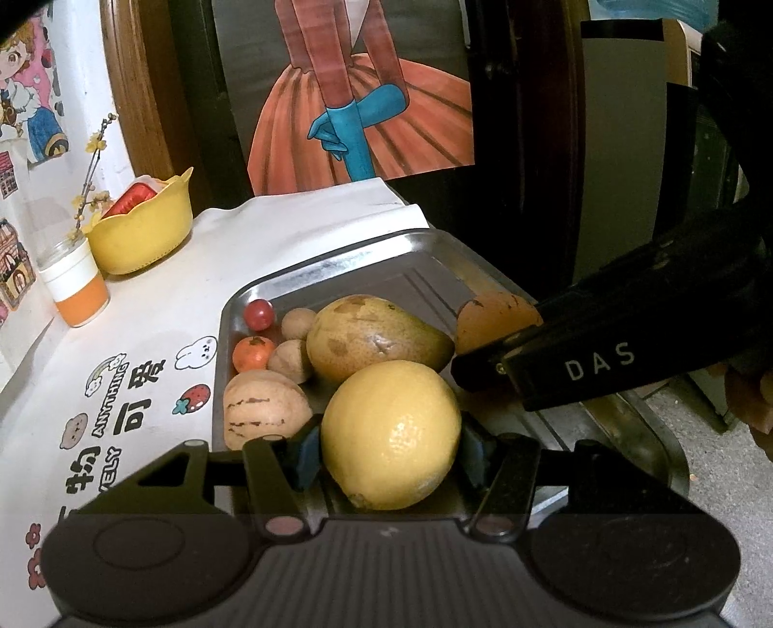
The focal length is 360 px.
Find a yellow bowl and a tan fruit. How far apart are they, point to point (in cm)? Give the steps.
Yellow bowl: at (127, 243), depth ≈ 37.2 cm
Tan fruit: at (393, 421), depth ≈ 11.7 cm
Gap in the image plane ≈ 38.0 cm
Depth gap = 37.2 - 11.7 = 25.5 cm
Straight-line distance = √(gap in the image plane² + depth gap²) = √(38.0² + 25.5²) = 45.8 cm
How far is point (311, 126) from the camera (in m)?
0.726
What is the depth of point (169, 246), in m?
0.430
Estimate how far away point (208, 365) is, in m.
0.240
